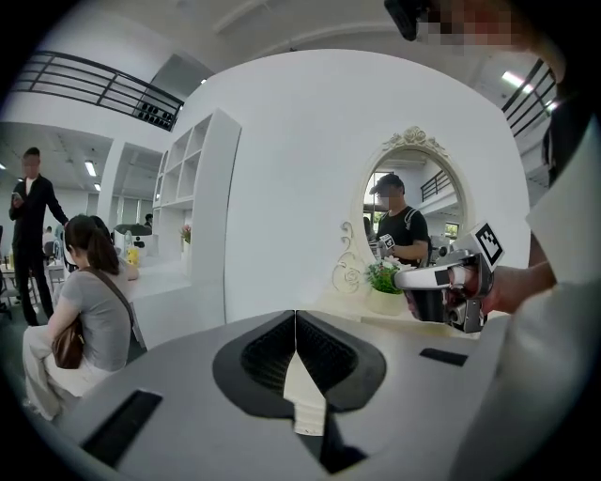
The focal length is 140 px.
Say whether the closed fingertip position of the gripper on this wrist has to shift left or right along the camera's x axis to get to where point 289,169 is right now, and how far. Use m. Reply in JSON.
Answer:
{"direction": "left", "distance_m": 0.057}

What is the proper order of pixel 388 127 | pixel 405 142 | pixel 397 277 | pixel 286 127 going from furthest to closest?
pixel 286 127
pixel 388 127
pixel 405 142
pixel 397 277

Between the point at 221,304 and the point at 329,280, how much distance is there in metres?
0.86

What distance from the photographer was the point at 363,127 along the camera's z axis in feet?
1.85

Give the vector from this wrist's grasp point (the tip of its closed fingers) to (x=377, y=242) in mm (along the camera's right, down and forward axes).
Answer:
(320, -44, 439)

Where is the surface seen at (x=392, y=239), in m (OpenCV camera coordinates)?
(0.388, -0.007, 0.521)

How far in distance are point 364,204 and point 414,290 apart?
46.4 cm

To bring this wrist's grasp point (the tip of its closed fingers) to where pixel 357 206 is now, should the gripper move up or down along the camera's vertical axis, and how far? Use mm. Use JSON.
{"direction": "up", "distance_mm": 197}

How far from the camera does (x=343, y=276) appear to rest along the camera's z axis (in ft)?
1.92

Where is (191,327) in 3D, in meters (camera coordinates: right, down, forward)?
(-0.708, 0.572, 0.714)

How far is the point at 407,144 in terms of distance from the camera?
455 millimetres

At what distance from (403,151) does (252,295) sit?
3.723 ft

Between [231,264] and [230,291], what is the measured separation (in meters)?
0.21

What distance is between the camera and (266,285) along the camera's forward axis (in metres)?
0.80

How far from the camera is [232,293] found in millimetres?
932

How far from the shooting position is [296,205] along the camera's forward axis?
0.72 meters

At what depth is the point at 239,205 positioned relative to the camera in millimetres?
890

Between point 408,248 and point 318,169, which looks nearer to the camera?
point 408,248

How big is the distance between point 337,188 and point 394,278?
547 mm

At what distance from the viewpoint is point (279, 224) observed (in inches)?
29.93

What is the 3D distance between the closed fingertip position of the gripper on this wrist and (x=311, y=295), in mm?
619

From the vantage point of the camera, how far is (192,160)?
776 mm

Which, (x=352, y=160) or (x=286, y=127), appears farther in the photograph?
(x=286, y=127)

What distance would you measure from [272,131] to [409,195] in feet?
2.87

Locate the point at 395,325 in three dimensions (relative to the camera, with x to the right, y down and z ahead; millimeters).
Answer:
(371, 325, 433)

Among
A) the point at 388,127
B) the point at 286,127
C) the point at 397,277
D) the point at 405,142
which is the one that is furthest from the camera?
the point at 286,127

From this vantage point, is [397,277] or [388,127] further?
[388,127]
